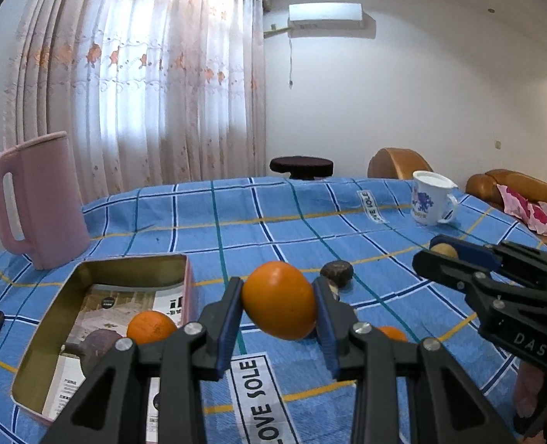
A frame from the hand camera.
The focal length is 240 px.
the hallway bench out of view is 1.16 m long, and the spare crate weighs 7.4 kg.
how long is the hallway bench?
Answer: the hallway bench is 1.16 m long.
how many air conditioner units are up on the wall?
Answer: there is one air conditioner unit on the wall.
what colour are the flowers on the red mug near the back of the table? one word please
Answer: blue, though the mug is white
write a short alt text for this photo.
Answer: black robot grippers hold a round orange fruit above a table with a blue striped cloth.
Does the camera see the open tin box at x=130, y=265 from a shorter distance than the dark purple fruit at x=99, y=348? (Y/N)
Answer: N
